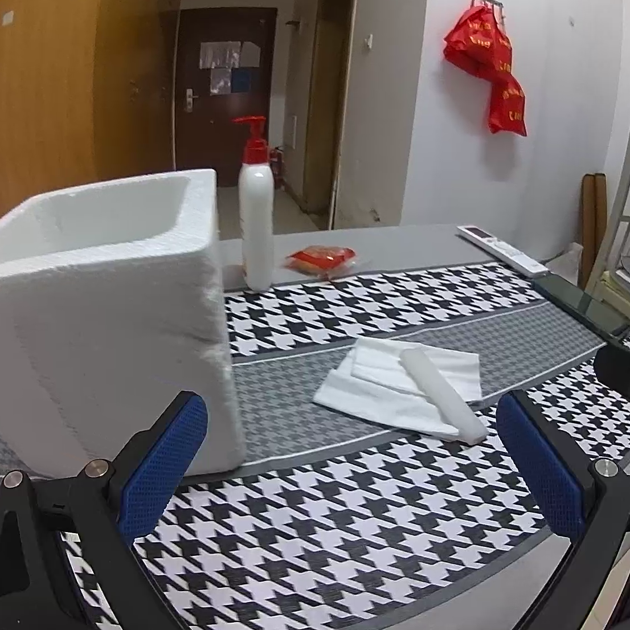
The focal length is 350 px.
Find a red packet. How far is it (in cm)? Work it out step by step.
Position in the image: (322, 259)
Endpoints: (285, 260), (350, 263)
Size in pixels = √((350 - 285)² + (263 - 260)²) = 65 px
Real size ≈ 8.7 cm
Depth = focal length · real size / size in pixels = 350 · 8.7 / 65 = 46.8 cm
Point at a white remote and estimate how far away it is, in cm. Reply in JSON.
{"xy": [502, 247], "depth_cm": 55.6}
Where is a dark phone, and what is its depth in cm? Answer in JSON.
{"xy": [582, 305], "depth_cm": 42.0}
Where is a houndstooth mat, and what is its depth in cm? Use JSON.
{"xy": [348, 510], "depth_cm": 19.1}
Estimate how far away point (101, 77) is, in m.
0.92
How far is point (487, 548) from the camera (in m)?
0.16
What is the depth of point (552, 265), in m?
1.82
